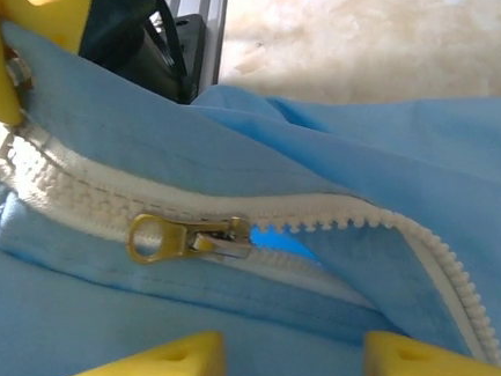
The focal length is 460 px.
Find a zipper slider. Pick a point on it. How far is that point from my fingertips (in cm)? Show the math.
Where the fingertips would meet: at (294, 355), depth ≈ 9.3 cm
Zipper slider: at (156, 238), depth ≈ 9.7 cm
Forward = object depth − fingertip depth = 9.7 − 9.3 = 0.4 cm
Right of the fingertips ≈ -2.9 cm
Down from the fingertips ≈ -2.3 cm
Total distance = √(forward² + right² + down²) = √(0.4² + (-2.9)² + (-2.3)²) = 3.7 cm
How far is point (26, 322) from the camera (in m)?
0.096
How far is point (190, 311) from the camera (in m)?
0.105
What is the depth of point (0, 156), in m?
0.097
